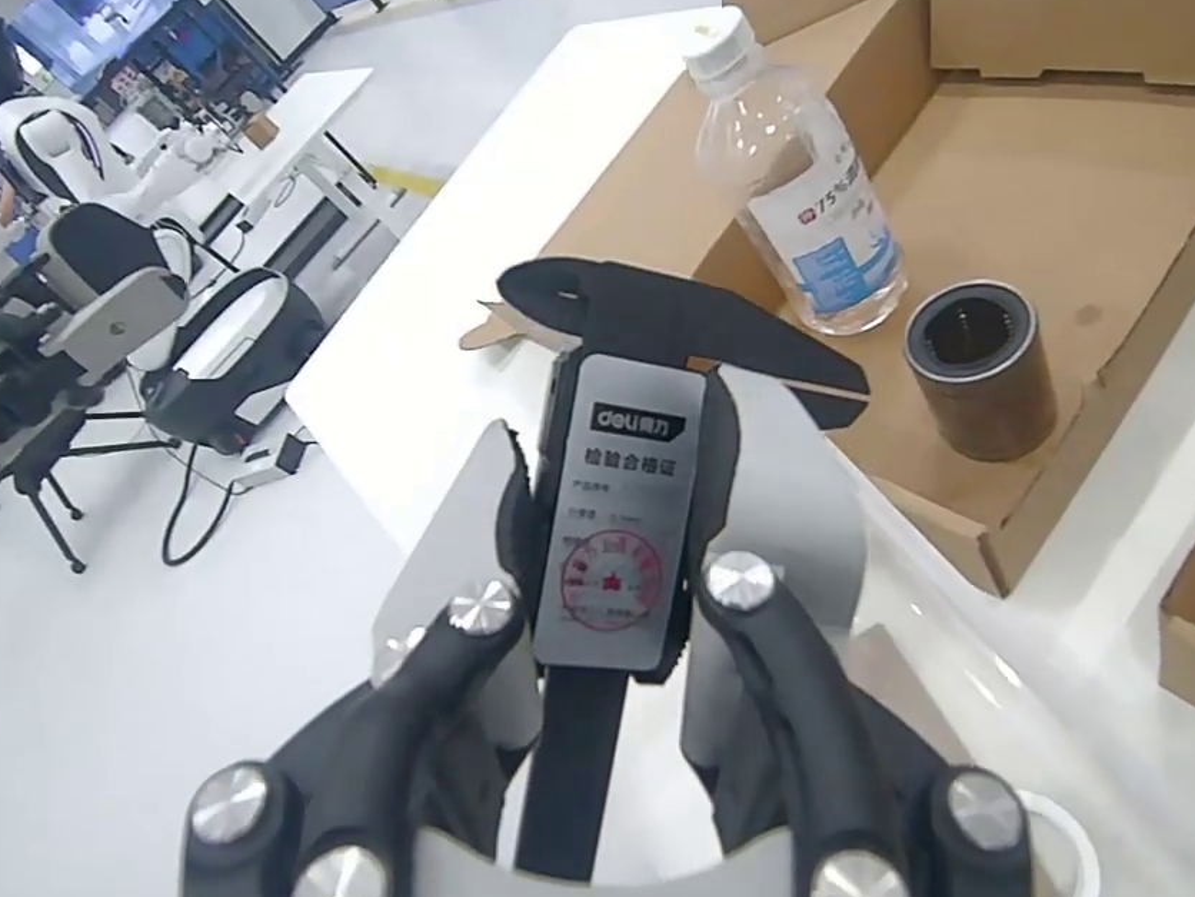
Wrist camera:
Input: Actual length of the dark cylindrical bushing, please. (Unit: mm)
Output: 82 mm
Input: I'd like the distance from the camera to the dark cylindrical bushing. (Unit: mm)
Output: 268 mm
